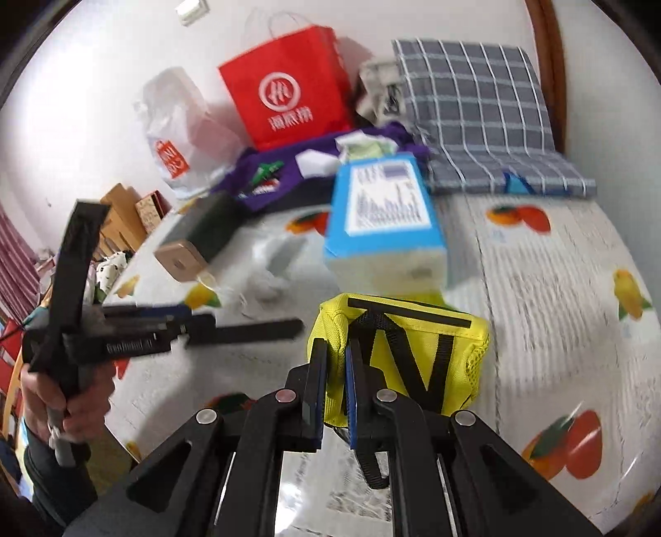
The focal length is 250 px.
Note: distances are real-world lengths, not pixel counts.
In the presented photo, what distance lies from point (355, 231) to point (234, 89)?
479mm

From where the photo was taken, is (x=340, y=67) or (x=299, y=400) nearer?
(x=299, y=400)

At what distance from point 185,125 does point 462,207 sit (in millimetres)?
532

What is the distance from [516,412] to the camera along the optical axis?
12.1 cm

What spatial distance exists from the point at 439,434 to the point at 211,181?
616 mm

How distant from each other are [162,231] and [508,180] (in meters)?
0.658

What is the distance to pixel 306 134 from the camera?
462 mm

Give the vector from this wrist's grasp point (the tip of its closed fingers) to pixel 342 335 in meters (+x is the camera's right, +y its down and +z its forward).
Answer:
(0.002, -0.011, -0.012)

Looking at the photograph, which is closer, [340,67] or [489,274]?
[489,274]

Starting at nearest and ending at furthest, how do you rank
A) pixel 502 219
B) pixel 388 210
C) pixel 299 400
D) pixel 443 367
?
1. pixel 299 400
2. pixel 443 367
3. pixel 388 210
4. pixel 502 219

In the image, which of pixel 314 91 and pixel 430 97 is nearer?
pixel 430 97

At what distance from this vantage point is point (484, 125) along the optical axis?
1.001 feet

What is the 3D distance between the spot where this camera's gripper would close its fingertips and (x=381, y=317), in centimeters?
2.9

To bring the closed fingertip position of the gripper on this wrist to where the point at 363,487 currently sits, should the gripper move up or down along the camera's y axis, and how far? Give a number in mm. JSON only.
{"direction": "down", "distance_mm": 93}

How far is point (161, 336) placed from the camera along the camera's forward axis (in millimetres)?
138

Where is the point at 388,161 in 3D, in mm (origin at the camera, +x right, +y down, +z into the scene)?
(57, -129, 249)

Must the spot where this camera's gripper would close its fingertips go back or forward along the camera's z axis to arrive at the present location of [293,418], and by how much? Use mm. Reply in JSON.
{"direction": "back", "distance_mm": 60}

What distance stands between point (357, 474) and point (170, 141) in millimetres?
627

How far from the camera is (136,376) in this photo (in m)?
0.225

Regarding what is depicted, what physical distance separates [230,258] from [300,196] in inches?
4.91

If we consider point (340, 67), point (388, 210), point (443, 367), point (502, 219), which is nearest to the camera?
point (443, 367)

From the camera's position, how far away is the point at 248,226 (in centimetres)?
35.4

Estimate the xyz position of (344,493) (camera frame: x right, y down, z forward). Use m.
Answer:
(0.006, 0.135, 0.120)

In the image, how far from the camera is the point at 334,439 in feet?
0.485

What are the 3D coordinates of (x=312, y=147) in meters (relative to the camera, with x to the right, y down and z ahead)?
(-0.047, -0.269, 0.460)

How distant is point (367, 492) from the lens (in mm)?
118

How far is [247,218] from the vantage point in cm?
37.0
